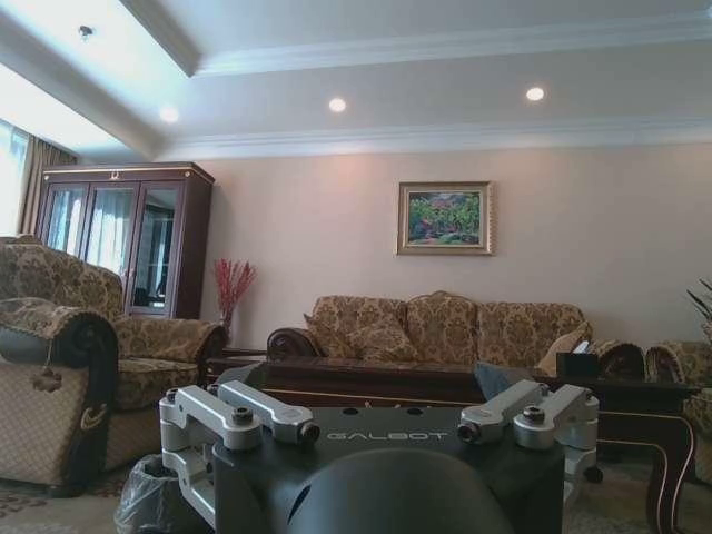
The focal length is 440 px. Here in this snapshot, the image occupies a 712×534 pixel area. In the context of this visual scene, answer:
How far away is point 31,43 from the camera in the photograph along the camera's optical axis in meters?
2.99

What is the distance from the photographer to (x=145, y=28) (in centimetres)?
274.4

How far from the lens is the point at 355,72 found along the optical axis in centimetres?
313.8

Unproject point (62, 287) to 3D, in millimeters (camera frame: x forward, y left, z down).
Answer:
(2171, 1443, 88)

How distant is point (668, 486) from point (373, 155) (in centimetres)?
320.7

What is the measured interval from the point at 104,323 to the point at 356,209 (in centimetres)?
258.7

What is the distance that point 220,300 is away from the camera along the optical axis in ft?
12.36

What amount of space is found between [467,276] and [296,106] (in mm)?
2014

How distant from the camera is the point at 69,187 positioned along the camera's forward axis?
156.54 inches

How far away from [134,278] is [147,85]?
160.2cm

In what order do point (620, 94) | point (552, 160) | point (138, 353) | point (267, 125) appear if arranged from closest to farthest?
point (138, 353) < point (620, 94) < point (552, 160) < point (267, 125)

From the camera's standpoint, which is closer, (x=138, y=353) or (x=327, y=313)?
(x=138, y=353)

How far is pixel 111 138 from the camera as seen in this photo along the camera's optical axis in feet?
12.69

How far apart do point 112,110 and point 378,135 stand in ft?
7.68

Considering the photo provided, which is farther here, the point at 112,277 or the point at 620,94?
the point at 620,94

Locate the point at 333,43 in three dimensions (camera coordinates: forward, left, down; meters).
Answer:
(3.015, 0.117, -1.577)

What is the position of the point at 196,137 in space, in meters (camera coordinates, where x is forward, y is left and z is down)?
(4.280, 1.516, -1.312)

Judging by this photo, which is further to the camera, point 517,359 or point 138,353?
point 517,359

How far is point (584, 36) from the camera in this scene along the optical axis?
2.72 metres

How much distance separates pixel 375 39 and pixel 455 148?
1250 millimetres

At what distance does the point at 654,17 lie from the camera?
8.643ft

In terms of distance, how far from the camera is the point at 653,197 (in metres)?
3.43

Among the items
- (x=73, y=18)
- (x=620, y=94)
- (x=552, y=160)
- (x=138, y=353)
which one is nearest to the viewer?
(x=138, y=353)
